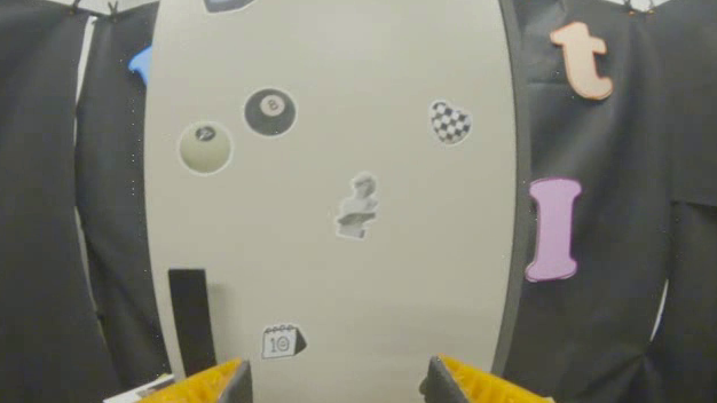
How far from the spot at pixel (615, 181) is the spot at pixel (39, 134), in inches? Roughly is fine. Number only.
66
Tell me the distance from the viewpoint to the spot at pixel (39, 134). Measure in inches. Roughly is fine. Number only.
30
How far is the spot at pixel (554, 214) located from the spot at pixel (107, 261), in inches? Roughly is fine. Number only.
56
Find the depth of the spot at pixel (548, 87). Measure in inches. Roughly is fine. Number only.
37
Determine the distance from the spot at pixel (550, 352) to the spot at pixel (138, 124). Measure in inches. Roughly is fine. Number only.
62
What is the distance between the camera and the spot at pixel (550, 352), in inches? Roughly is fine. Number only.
40
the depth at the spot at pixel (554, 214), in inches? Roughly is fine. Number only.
38
